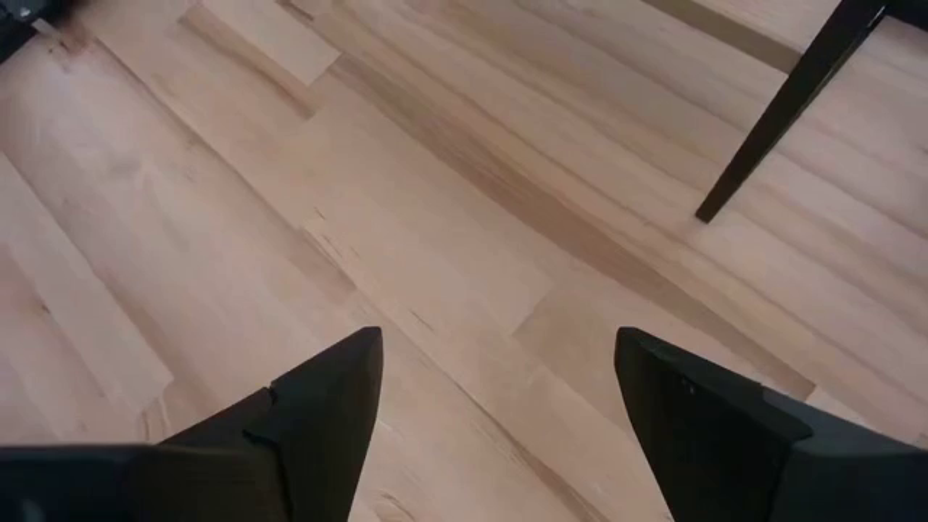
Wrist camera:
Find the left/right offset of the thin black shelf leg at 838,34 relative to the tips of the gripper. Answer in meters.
right: 0.129 m
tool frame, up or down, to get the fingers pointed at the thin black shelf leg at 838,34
up
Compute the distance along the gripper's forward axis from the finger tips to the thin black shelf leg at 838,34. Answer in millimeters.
96 mm
